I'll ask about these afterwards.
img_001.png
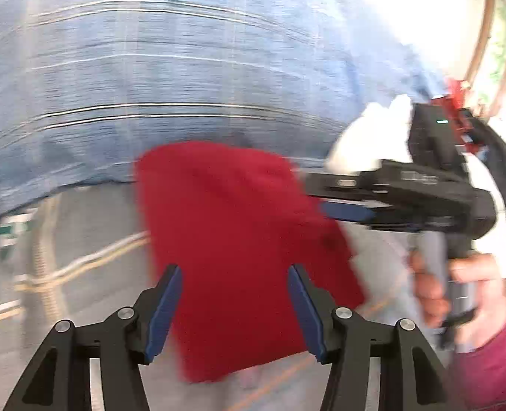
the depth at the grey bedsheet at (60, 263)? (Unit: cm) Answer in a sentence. That's 17.7 cm.
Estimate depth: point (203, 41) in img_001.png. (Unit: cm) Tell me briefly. Maybe 24.4 cm.
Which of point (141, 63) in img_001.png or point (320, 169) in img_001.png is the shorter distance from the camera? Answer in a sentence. I'd say point (141, 63) in img_001.png.
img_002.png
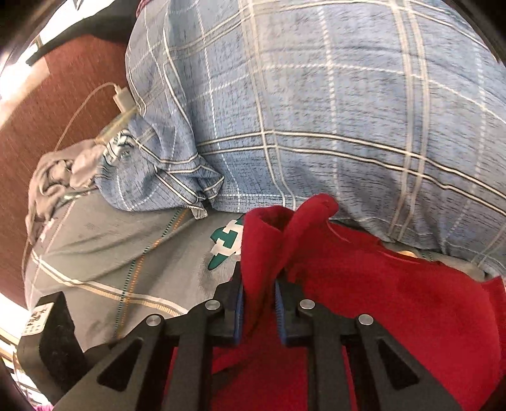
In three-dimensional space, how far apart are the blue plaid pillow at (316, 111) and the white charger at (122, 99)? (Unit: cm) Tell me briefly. ~44.1 cm
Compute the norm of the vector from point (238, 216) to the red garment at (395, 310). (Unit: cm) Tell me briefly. approx 23.2 cm
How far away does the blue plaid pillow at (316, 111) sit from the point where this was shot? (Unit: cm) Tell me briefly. 15.0 cm, roughly.
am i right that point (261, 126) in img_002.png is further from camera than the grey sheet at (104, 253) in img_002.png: no
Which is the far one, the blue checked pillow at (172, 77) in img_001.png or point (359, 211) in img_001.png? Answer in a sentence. That would be the blue checked pillow at (172, 77) in img_001.png.
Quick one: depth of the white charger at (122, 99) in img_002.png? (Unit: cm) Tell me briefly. Somewhere near 31.7 cm.
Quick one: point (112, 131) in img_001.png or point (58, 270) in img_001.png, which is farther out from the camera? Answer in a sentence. Point (112, 131) in img_001.png is farther.
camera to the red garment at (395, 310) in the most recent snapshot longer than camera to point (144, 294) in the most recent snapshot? no
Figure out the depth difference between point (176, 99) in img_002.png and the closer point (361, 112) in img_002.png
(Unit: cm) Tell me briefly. Approximately 8.2 cm.
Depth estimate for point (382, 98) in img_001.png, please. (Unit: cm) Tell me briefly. 45.4 cm, roughly.
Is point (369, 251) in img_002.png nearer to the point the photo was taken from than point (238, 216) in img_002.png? yes
